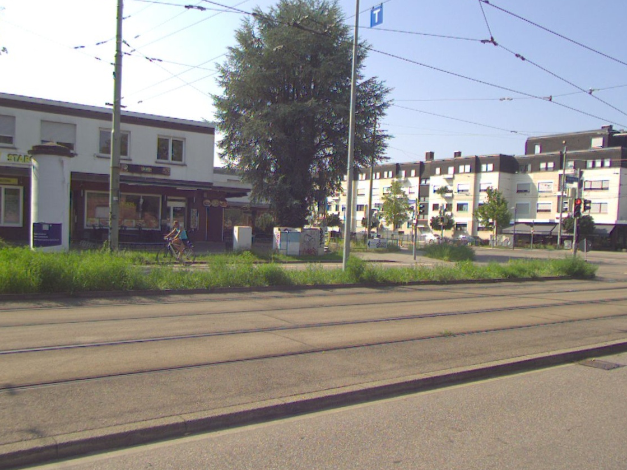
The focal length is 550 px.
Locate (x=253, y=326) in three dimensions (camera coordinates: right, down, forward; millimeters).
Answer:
(-895, 1293, 8068)

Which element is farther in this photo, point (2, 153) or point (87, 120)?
point (87, 120)

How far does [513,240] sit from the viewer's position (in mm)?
76245

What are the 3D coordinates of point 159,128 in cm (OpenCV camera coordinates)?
(-844, -559, 2940)

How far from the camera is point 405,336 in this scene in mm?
8041

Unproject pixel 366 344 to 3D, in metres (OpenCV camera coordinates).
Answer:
(0.67, 1.38, 7.34)

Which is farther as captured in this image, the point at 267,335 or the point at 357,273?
the point at 357,273

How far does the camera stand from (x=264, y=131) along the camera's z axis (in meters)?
39.6

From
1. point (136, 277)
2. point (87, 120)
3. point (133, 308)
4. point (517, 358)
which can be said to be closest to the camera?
point (517, 358)

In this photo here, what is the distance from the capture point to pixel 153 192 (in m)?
36.5

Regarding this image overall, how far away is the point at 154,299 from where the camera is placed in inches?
396

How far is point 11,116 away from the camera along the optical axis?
2452 centimetres

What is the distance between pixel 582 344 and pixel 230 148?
3945 cm

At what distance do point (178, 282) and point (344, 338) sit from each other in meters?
5.23

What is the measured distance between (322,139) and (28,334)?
1512 inches

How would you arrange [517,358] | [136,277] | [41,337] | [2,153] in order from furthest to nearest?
1. [2,153]
2. [136,277]
3. [517,358]
4. [41,337]

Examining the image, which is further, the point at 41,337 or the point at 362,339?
the point at 362,339

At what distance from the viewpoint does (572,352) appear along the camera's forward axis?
797cm

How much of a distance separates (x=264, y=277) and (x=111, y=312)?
5228mm

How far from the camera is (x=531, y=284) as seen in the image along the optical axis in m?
16.6

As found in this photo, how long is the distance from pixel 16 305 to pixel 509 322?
838 centimetres

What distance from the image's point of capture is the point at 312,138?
50081mm

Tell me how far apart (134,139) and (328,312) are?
72.6 ft
